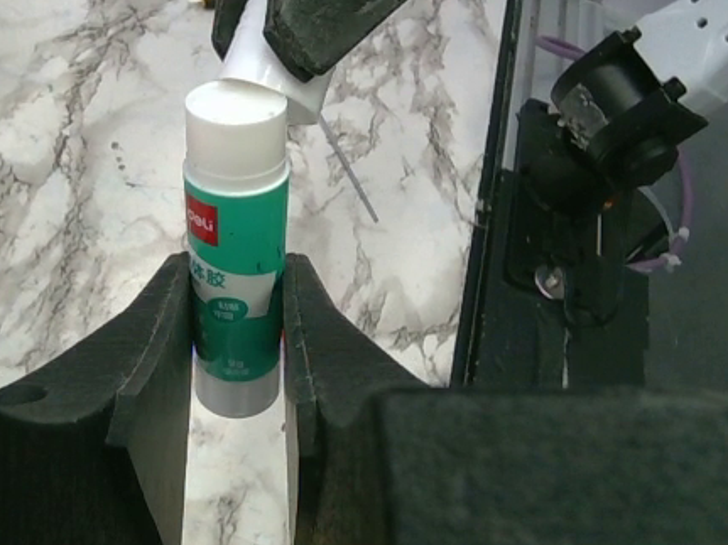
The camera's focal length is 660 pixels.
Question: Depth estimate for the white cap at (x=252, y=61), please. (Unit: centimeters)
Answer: 12 cm

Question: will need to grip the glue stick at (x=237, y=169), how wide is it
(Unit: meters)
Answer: 0.02 m

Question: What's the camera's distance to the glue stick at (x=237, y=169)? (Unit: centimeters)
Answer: 11 cm

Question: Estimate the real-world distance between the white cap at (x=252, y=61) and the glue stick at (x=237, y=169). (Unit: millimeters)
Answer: 19 mm

